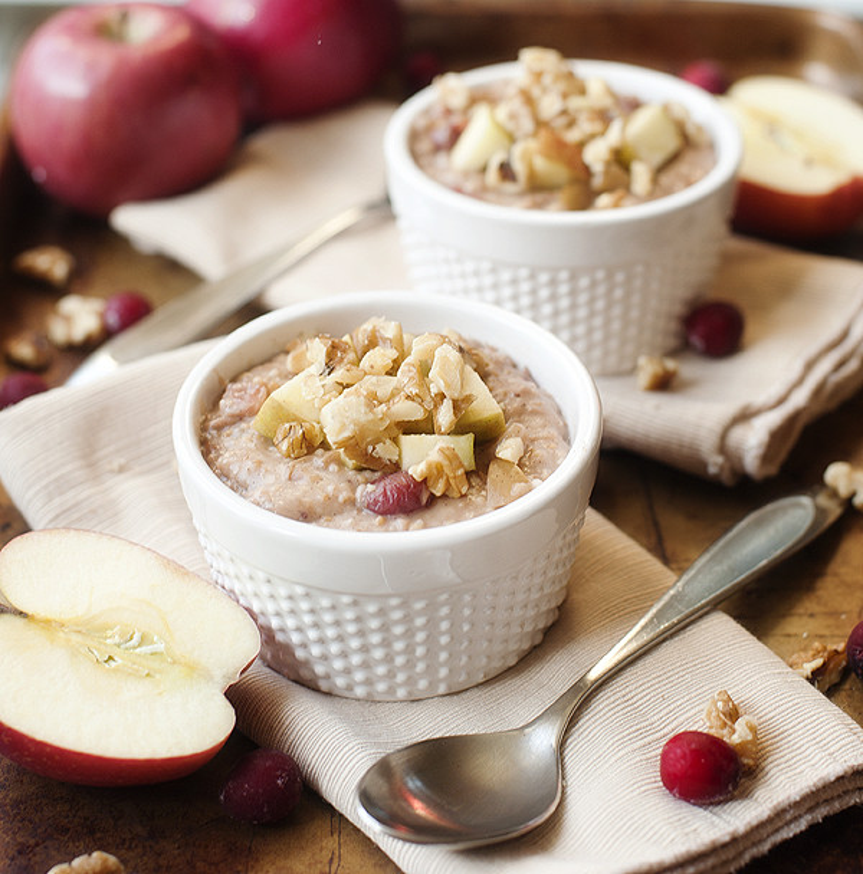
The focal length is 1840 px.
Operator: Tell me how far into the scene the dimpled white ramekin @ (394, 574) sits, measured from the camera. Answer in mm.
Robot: about 387 millimeters
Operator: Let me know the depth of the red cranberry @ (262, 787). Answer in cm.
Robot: about 39.2 centimeters
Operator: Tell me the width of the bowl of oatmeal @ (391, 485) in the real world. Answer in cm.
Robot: about 9.5 centimeters
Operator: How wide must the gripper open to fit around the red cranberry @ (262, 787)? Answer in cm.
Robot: about 1.5 centimeters
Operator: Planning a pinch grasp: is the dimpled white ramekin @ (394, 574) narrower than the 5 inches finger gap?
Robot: yep
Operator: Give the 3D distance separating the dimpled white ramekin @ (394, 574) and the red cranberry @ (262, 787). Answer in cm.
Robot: about 5.4 centimeters
